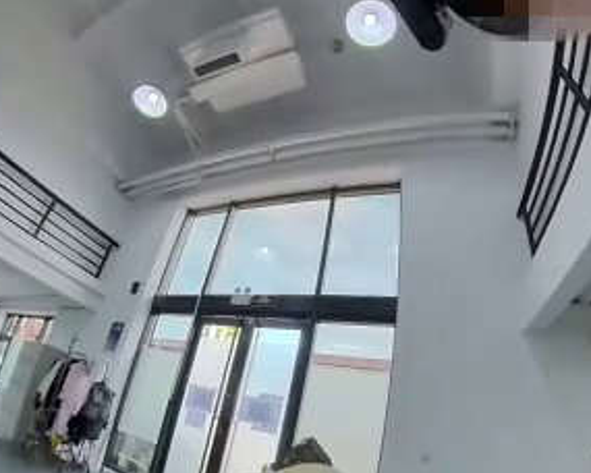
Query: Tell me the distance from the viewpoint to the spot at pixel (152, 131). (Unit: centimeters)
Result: The spot at pixel (152, 131) sits about 558.1 cm away.
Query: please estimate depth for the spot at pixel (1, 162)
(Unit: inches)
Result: The camera is 136.7 in from the spot at pixel (1, 162).
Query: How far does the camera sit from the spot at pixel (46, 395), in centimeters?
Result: Depth: 289.3 cm.
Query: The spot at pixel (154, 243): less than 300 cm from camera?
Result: no
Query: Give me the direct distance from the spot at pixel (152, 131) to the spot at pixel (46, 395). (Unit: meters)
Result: Around 4.769 m.
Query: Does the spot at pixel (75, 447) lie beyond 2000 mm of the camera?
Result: yes
